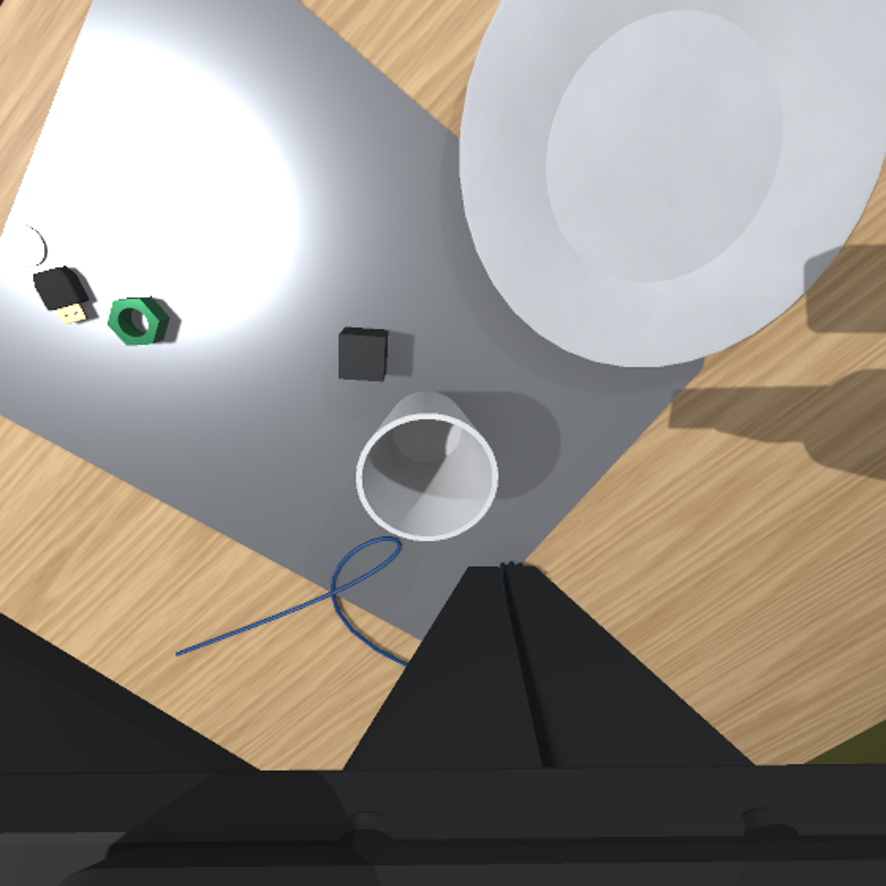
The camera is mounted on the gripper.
- How do I reposition the tool tip sideways and up or down so it's aimed at the spot at pixel <692, 579>? Tell me briefly.
- 184 mm right and 188 mm down, then it's aligned.
- whats the distance to the plate @ <668, 163> from the gripper fingers
Tell me briefly.
- roughly 276 mm
- Which is nearer the fingertip pads, the nut @ <127, 325> or the cup @ <426, 470>? Answer in a sentence.
- The cup is closer.
- relative position of the coin @ <24, 244> wrt fingertips in gripper coords
Answer in a sentence.
- You'd move 243 mm left, 54 mm up and 222 mm forward.
- Side offset from my fingertips to the spot at pixel <812, 541>? Tell me briefly.
- Looks like 270 mm right.
- Robot self-check: advance 300 mm in gripper direction; still short of the plug @ <62, 293>?
- No
